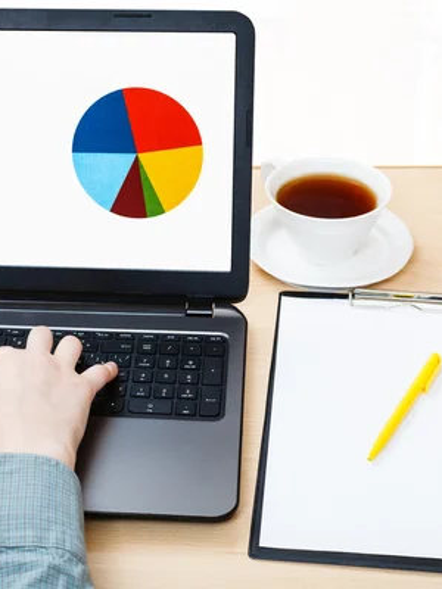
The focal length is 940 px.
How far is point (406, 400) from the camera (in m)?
0.785
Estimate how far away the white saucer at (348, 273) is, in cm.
95.8
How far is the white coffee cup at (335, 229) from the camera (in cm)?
93.2
